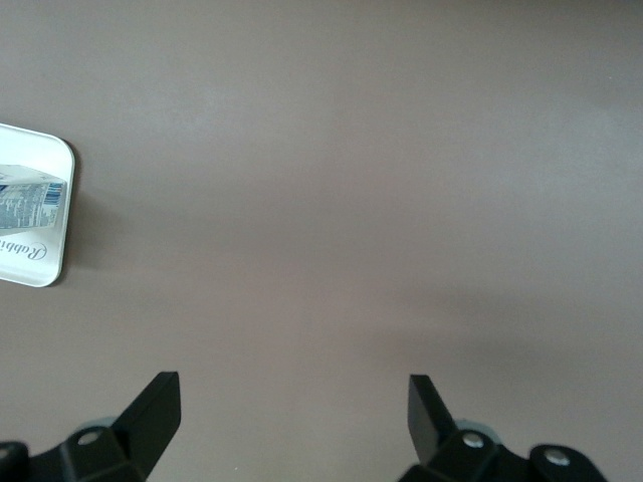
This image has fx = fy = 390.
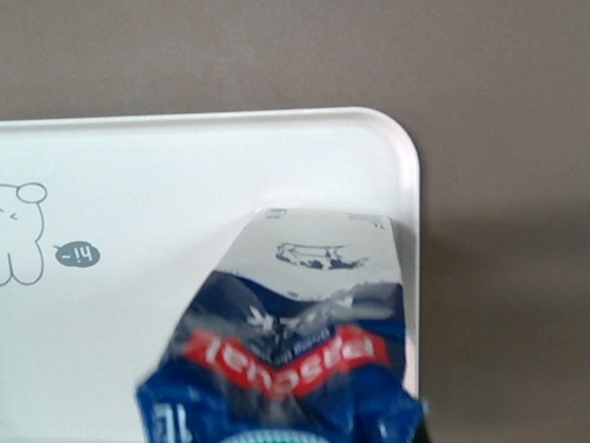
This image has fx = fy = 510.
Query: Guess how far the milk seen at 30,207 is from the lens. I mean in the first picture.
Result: 50.1 cm.
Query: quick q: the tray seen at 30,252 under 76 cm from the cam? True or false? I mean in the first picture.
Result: True.
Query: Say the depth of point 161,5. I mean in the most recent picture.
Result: 29.2 cm.
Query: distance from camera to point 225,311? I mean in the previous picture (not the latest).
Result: 57.0 cm.
